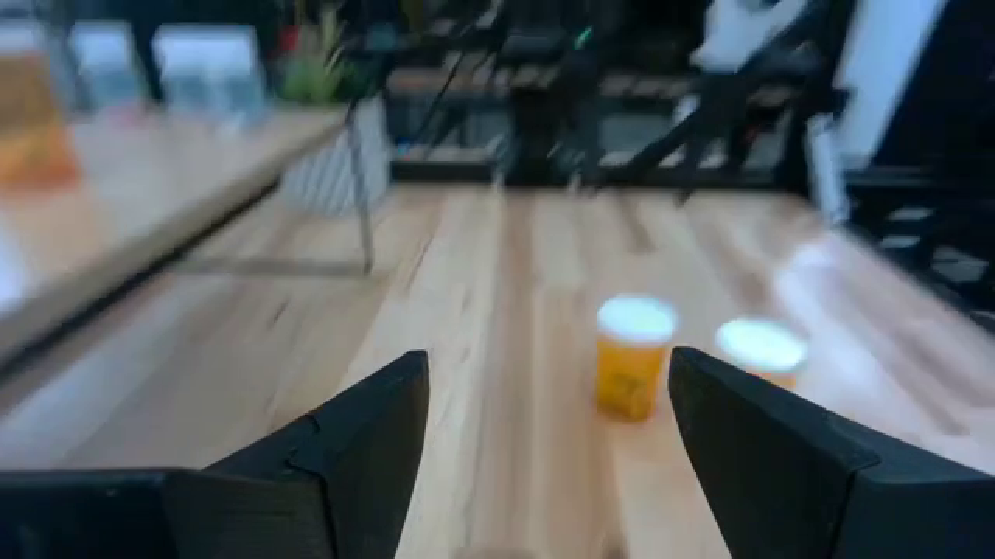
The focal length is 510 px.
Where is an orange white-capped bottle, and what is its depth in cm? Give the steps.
Location: (638, 319)
Opposite edges: (613, 415), (643, 297)
Size in the image = √((643 - 613)² + (415 - 297)²) = 122 px
True size ≈ 7.6 cm
Distance from the camera = focal length × true size / size in the image = 510 × 7.6 / 122 = 31.8 cm
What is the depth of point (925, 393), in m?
0.338
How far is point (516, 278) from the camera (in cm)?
47.5
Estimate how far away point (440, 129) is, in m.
2.304
